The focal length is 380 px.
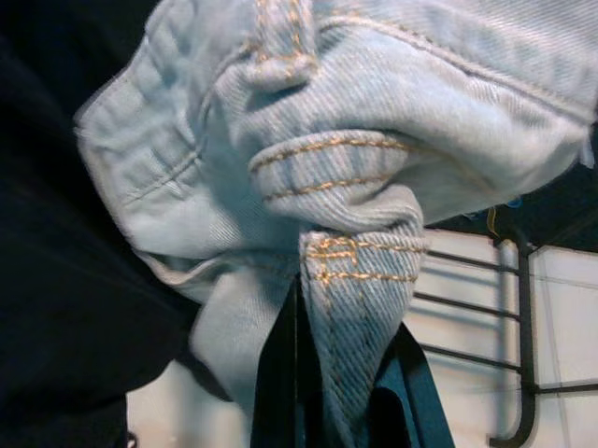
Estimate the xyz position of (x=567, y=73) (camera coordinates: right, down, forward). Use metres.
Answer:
(0.066, -0.037, 0.091)

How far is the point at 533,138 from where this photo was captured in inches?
3.61

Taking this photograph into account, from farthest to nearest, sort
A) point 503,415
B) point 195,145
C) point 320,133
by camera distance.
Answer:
point 503,415 > point 195,145 > point 320,133

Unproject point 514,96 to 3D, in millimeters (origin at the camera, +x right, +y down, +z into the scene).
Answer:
(51, -30, 88)

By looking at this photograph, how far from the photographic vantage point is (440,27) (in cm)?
8.1

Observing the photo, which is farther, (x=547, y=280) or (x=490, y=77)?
(x=547, y=280)

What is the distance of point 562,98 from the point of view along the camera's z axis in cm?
9.1

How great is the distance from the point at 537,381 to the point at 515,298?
179mm

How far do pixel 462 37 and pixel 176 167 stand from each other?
0.333 feet

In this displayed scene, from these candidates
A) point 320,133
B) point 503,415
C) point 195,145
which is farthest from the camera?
point 503,415

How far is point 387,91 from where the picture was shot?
69mm

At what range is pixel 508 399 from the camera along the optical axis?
732mm

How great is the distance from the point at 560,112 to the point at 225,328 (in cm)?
11.4

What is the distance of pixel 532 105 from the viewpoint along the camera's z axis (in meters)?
0.09

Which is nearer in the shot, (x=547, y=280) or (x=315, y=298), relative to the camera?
(x=315, y=298)

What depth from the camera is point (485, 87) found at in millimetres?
85

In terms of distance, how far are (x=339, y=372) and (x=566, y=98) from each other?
0.09 meters

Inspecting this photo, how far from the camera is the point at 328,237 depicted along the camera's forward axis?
0.07 meters

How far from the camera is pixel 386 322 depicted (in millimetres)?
68

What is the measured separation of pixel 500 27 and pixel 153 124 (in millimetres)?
111

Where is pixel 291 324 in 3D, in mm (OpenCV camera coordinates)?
(-1, 20, 74)
